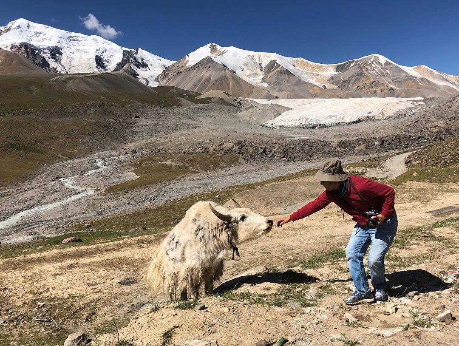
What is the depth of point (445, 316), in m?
4.082
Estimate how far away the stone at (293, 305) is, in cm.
532.4
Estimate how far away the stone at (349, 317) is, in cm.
464.8
